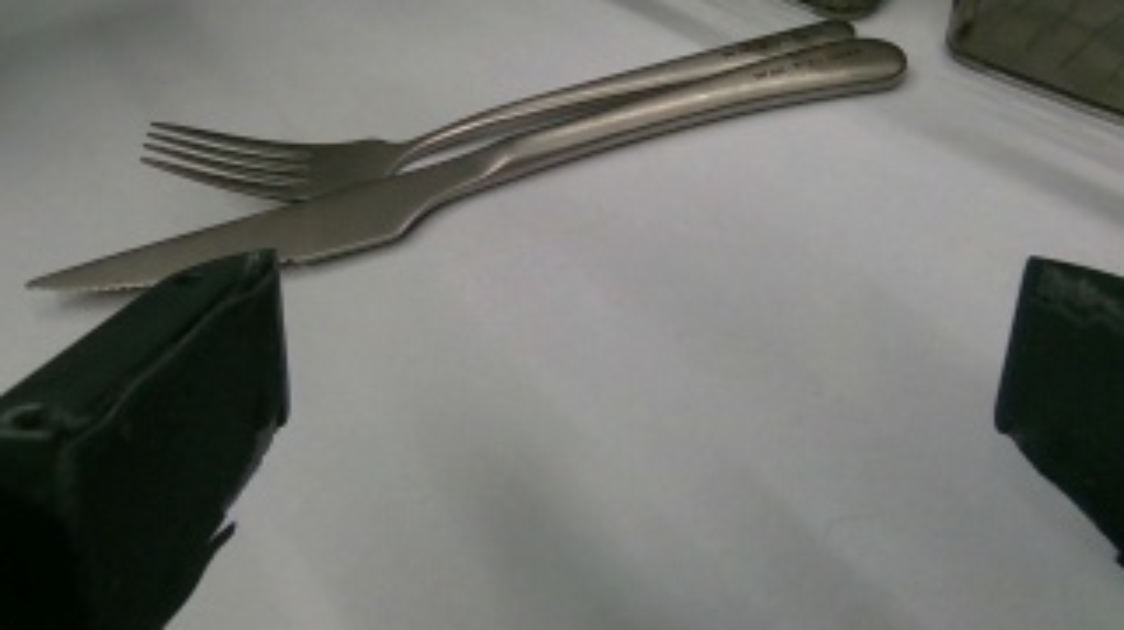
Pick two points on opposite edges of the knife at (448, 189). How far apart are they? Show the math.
Real size ≈ 20.8 cm
Edges: (115, 289), (900, 55)
Size in the image = √((900 − 115)² + (289 − 55)²) = 819 px
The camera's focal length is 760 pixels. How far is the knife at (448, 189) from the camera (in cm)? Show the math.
Depth = focal length × real size / size in the image = 760 × 20.8 / 819 = 19.3 cm
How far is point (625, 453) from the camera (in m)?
0.141
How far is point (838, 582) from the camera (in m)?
0.120
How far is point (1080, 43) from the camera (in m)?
0.173
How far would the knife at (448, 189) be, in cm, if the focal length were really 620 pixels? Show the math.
Depth = focal length × real size / size in the image = 620 × 20.8 / 819 = 15.7 cm
